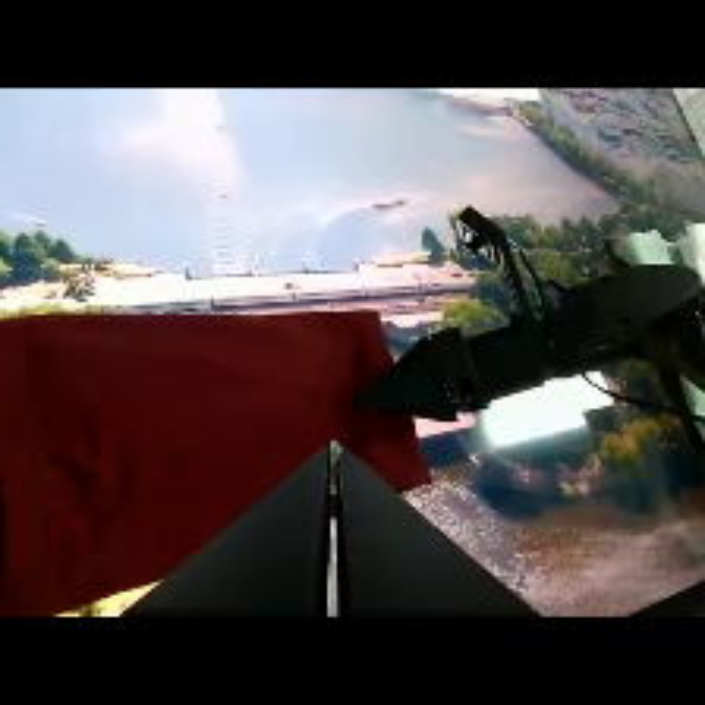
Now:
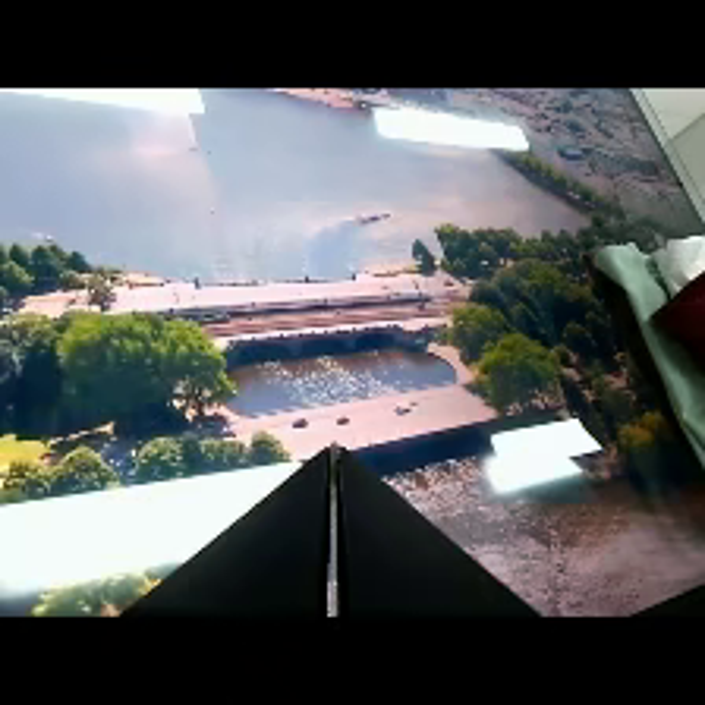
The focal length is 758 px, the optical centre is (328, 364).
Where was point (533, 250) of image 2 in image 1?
[549, 239]
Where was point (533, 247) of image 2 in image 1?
[550, 235]
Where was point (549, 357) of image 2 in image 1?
hidden
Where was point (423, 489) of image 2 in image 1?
hidden
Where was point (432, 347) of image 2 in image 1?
hidden
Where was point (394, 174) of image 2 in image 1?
[412, 157]
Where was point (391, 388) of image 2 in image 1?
hidden
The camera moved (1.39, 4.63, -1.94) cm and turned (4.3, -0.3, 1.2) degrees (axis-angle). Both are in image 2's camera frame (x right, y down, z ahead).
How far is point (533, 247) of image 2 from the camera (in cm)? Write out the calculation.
Same point in image 1: (550, 235)
Lens distortion: small
With the camera's turn undone = (550, 235) rotated by (-4.3, 0.3, -1.2) degrees = (550, 288)
Parallax in y = 288 - 247 = 41 px
Pixels from centre = 288 - 364 = -76 px
Depth = (focal length * move down - pixels from centre * move ahead) / parallax = (758 * 4.63 - (-76) * (-1.94)) / 41 = (3509.54 - 147.44) / 41 = 3362.1 / 41 = 82.0 cm
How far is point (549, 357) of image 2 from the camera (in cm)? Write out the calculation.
Same point in image 1: hidden, so can't triangulate
Depth by eye ~ 75.8 cm
